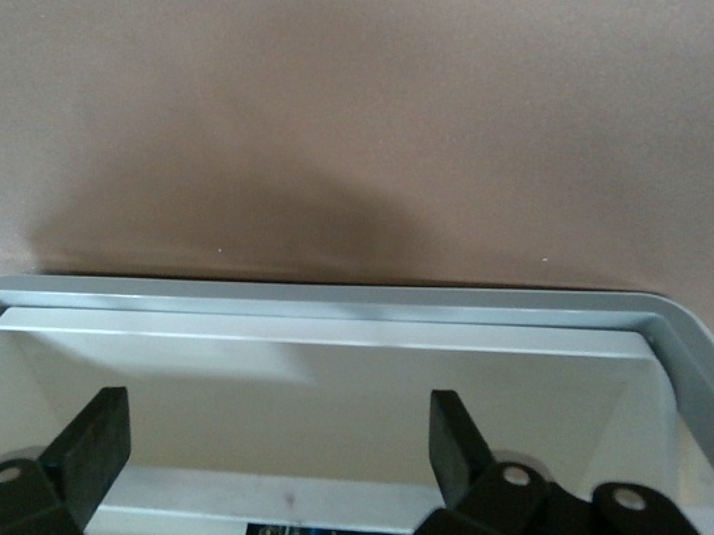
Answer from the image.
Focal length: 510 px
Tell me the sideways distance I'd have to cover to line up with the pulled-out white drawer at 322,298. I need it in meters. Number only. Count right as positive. 0.014
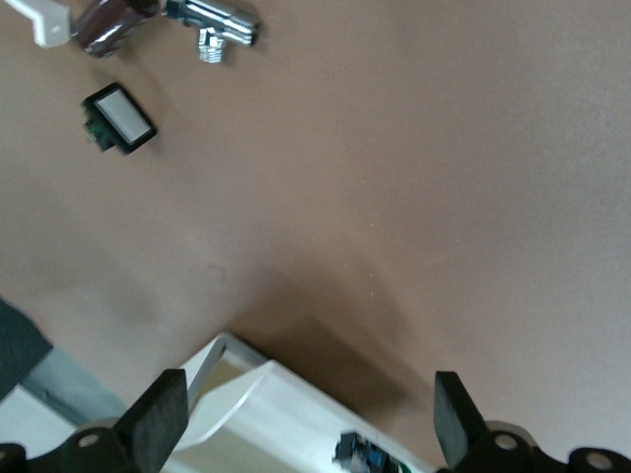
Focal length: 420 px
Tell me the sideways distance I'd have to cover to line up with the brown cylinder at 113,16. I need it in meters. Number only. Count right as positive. -0.137
